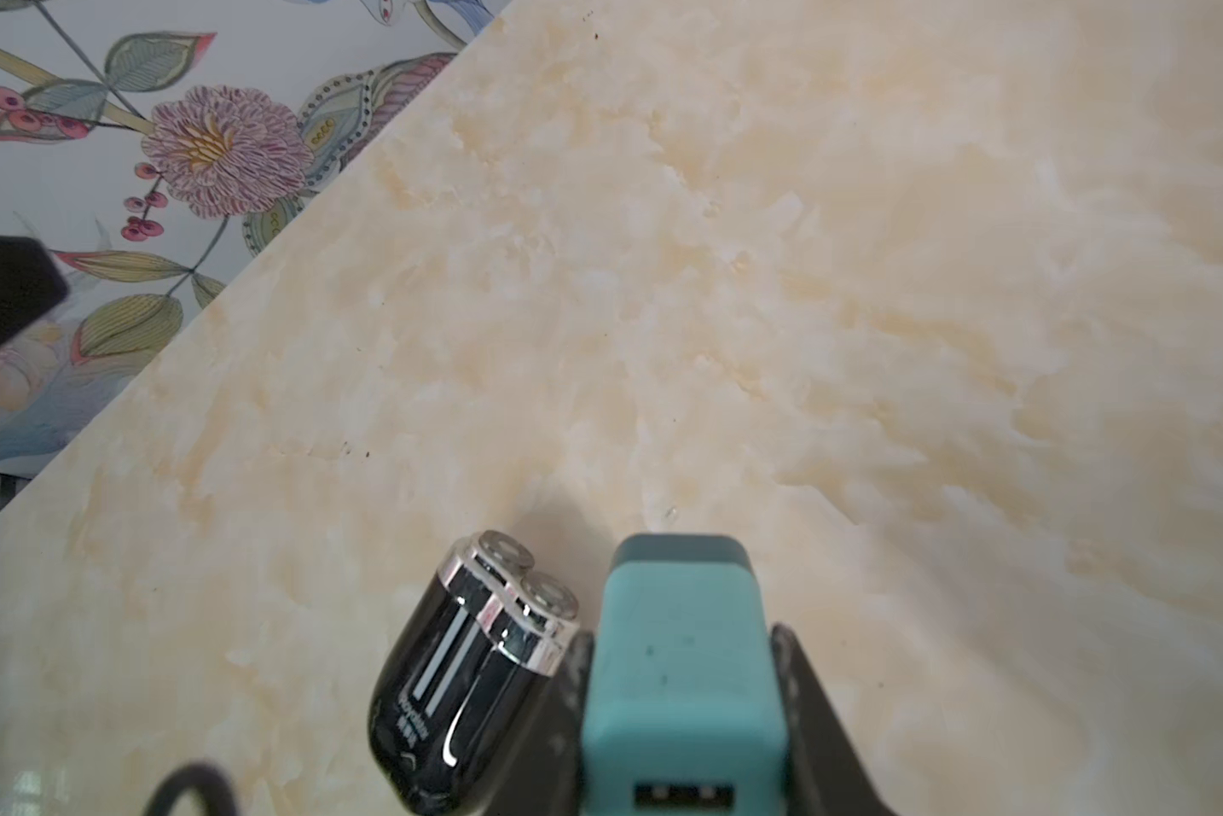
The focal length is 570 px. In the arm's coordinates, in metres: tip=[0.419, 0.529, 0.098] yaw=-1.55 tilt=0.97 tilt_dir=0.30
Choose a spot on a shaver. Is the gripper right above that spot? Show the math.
Shaver: pixel (487, 632)
Where the gripper would land: (679, 674)
Offset right in the image ≈ -0.085 m
Offset up in the image ≈ 0.007 m
Image right, in the arm's axes = (cos(yaw), sin(yaw)) = (cos(-1.55), sin(-1.55)) = (0.021, -1.000)
Image up, in the arm's axes = (-sin(yaw), cos(yaw)) = (1.000, 0.021)
Move = offset right × image right + offset up × image up = -0.085 × (0.021, -1.000) + 0.007 × (1.000, 0.021) = (0.005, 0.085) m
Target = tip + move = (0.419, 0.529) + (0.005, 0.085) = (0.424, 0.614) m
Length of the move = √(0.005² + 0.085²) = 0.085 m
Lined up (within 0.02 m)? 0.085 ≥ 0.02, so no
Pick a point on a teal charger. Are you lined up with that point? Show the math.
Teal charger: pixel (686, 718)
Where the gripper would land: (679, 674)
Offset right in the image ≈ 0.011 m
Offset up in the image ≈ -0.003 m
Image right, in the arm's axes = (cos(yaw), sin(yaw)) = (cos(-1.55), sin(-1.55)) = (0.021, -1.000)
Image up, in the arm's axes = (-sin(yaw), cos(yaw)) = (1.000, 0.021)
Move = offset right × image right + offset up × image up = 0.011 × (0.021, -1.000) + (-0.003) × (1.000, 0.021) = (-0.003, -0.011) m
Target = tip + move = (0.419, 0.529) + (-0.003, -0.011) = (0.416, 0.518) m
Length of the move = √((-0.003)² + (-0.011)²) = 0.011 m
Lined up (within 0.02 m)? 0.011 < 0.02, so yes
